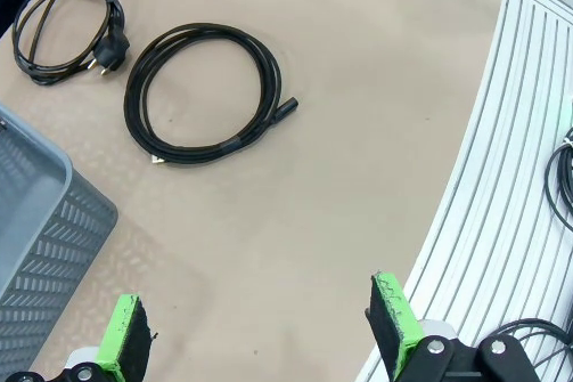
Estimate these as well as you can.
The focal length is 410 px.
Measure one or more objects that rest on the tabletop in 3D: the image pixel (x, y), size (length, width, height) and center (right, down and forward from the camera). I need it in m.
- black power cord: [269, 113]; [0.171, 0.171, 0.018]; [-0.092, -0.111, 0.426] m

